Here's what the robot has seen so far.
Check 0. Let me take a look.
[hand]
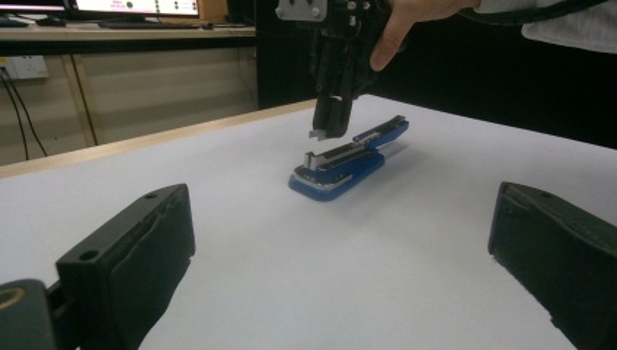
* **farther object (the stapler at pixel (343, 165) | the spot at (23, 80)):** the spot at (23, 80)
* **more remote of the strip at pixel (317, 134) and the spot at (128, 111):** the spot at (128, 111)
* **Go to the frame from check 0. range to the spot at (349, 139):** 18.8 inches
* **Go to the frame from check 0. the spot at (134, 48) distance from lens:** 48.9 inches
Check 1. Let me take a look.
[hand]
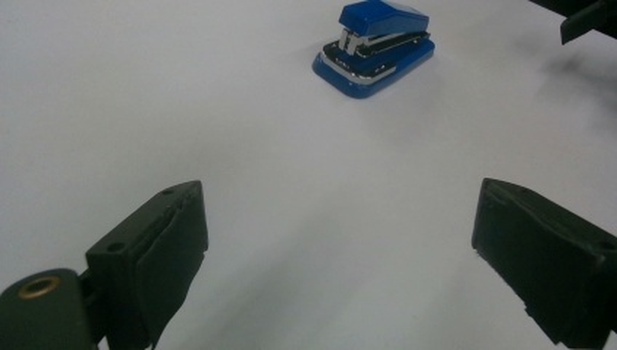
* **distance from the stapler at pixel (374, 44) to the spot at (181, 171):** 7.1 inches
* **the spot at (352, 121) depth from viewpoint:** 9.2 inches
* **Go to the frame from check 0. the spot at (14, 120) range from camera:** 45.8 inches
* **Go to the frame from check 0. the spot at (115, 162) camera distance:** 14.4 inches
